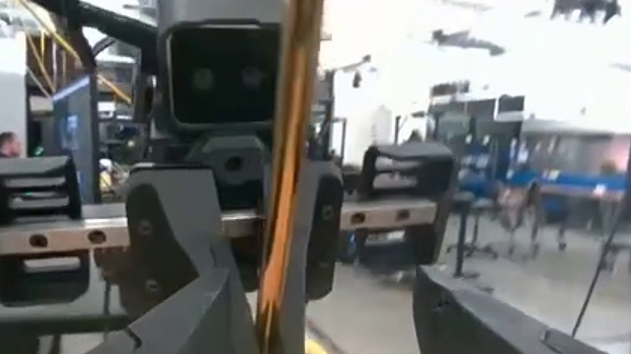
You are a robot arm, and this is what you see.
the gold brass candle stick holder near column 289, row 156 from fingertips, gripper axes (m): 0.009 to the left / 0.031 up / 0.004 back
